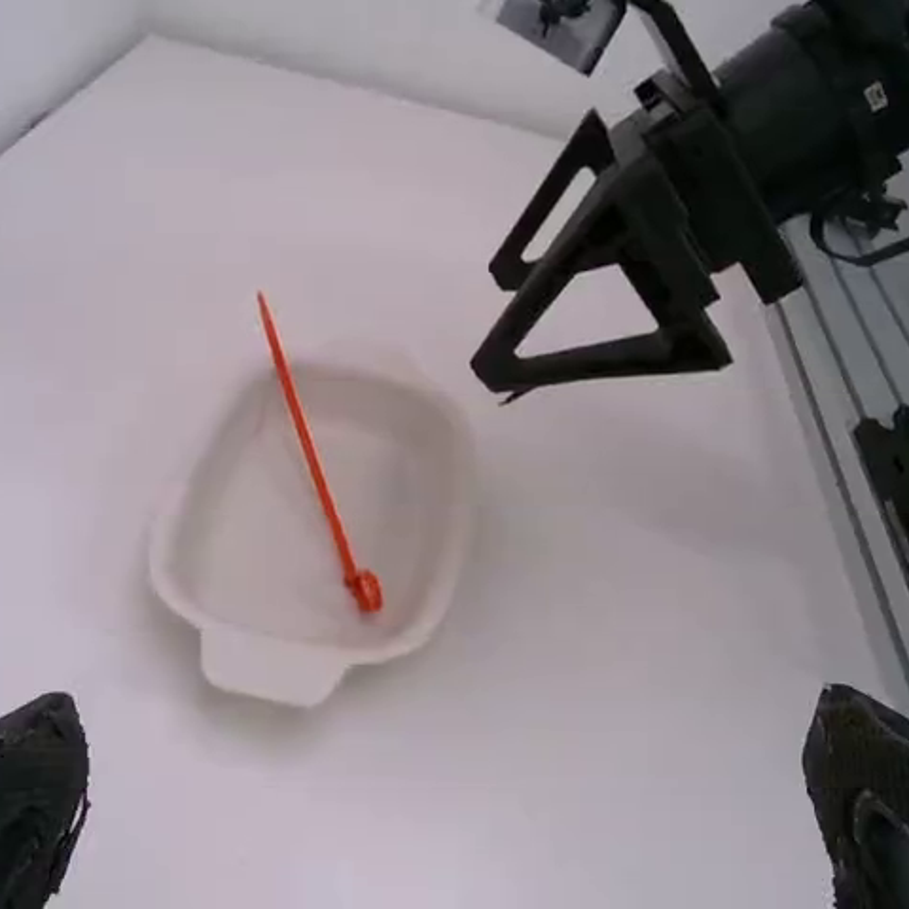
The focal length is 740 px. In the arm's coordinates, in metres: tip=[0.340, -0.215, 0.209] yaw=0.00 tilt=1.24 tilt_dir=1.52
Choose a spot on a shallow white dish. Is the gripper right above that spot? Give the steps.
Shallow white dish: at (245, 563)
Going straight down, the gripper lands: below the picture
Error right in the picture ≈ -0.071 m
Error up in the picture ≈ 0.190 m
Picture right, in the arm's axes = (cos(yaw), sin(yaw)) = (cos(0.00), sin(0.00)) = (1.000, 0.000)
Picture up, in the arm's axes = (-sin(yaw), cos(yaw)) = (0.000, 1.000)
Move = error right × picture right + error up × picture up = -0.071 × (1.000, 0.000) + 0.190 × (0.000, 1.000) = (-0.071, 0.190) m
Target = tip + move = (0.340, -0.215) + (-0.071, 0.190) = (0.269, -0.025) m
Distance to move = √((-0.071)² + 0.190²) = 0.203 m
Lined up (within 0.02 m)? 0.203 ≥ 0.02, so no
